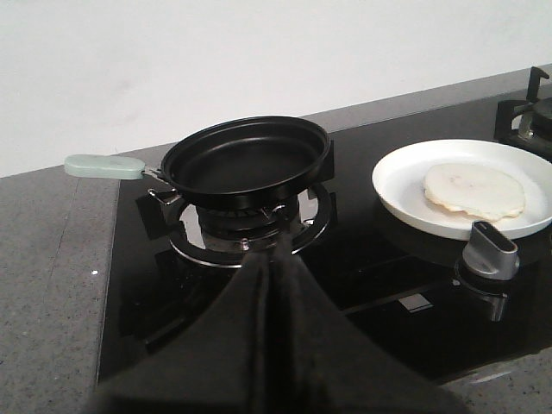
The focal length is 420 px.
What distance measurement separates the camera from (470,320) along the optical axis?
313 mm

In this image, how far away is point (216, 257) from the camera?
0.396 meters

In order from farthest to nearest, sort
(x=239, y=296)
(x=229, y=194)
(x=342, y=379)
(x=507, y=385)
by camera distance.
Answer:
(x=229, y=194)
(x=507, y=385)
(x=239, y=296)
(x=342, y=379)

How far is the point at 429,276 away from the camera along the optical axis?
1.164ft

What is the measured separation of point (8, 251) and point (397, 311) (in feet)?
1.360

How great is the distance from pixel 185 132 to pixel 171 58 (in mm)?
118

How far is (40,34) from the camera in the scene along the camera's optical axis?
22.07 inches

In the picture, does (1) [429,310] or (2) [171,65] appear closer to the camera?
(1) [429,310]

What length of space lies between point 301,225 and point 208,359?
1.176ft

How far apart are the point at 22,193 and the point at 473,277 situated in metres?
0.569

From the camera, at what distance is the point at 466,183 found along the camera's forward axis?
0.426 metres

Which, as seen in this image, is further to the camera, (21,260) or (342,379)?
(21,260)

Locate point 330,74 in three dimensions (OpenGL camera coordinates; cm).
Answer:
(8.9, 18.8, -70.2)

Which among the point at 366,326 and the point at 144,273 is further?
the point at 144,273

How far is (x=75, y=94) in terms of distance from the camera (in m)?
0.611

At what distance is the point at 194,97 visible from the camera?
2.164 ft

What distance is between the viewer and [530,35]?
0.774 metres

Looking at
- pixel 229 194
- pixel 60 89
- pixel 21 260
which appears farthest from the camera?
pixel 60 89

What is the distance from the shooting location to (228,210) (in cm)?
36.3

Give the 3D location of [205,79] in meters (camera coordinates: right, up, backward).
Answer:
(-0.109, 0.166, -0.649)

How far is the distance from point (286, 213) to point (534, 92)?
0.432 m

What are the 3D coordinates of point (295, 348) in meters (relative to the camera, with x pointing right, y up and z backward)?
(0.003, -0.029, -0.077)

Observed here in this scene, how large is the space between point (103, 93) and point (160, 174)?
11.65 inches
